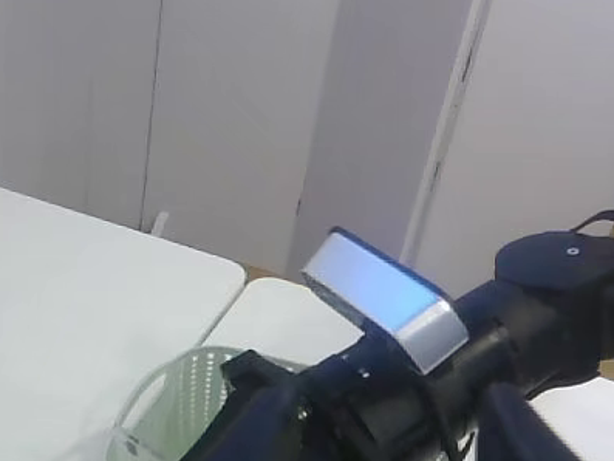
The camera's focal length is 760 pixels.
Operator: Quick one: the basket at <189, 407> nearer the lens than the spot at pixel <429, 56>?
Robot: Yep
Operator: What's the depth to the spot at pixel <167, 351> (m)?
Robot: 0.689 m
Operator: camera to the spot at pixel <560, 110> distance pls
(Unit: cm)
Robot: 143.4 cm
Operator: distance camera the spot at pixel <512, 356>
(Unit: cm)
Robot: 35.9 cm
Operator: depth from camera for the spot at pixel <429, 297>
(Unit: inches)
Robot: 13.5 in
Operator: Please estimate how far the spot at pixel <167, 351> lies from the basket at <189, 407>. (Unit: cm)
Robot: 13.2 cm
